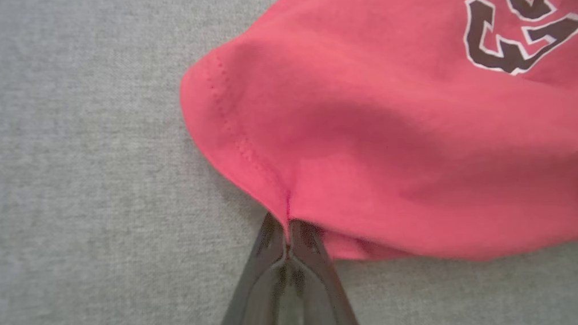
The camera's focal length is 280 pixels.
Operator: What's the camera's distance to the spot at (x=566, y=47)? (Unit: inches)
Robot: 5.4 inches
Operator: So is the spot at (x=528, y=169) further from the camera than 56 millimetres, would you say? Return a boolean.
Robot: true
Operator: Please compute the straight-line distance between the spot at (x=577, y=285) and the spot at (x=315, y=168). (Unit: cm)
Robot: 14.3 centimetres
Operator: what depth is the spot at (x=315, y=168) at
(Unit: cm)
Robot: 9.7 centimetres
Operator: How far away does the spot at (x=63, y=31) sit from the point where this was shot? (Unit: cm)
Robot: 10.8 centimetres
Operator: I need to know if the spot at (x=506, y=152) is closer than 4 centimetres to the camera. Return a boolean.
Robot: false
